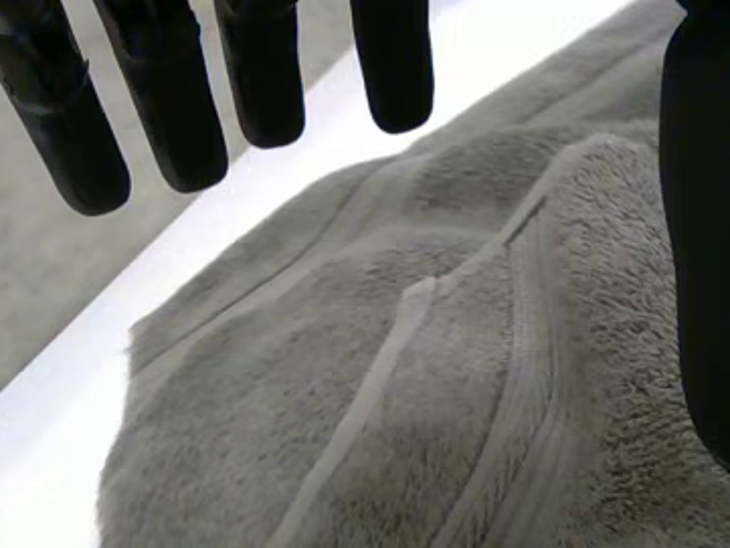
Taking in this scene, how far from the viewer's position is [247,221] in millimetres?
593

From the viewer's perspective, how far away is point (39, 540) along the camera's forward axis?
35.4cm

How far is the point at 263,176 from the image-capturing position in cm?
67.5

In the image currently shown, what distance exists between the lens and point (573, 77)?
404 mm

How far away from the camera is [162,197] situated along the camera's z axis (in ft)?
2.437

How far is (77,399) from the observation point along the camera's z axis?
48.2cm

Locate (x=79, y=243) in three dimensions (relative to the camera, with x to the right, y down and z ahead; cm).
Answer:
(-23.9, -2.4, 68.2)

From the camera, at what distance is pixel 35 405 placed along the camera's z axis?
0.522m

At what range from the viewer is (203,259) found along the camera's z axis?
57.5 centimetres

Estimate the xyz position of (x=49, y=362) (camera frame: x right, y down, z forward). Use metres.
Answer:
(-0.231, 0.066, 0.588)

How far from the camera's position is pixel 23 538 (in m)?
0.366
